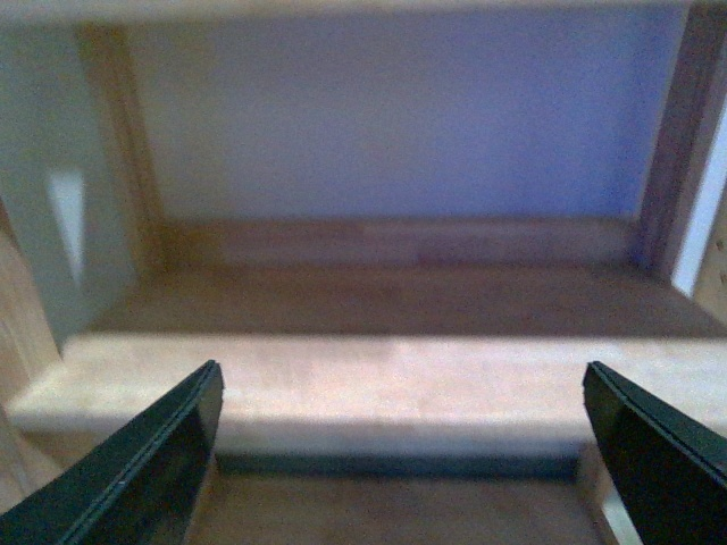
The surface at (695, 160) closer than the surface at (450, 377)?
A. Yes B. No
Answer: B
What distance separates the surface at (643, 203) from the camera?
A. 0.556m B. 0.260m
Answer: A
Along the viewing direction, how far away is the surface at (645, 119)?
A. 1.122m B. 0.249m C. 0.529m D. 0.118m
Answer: C
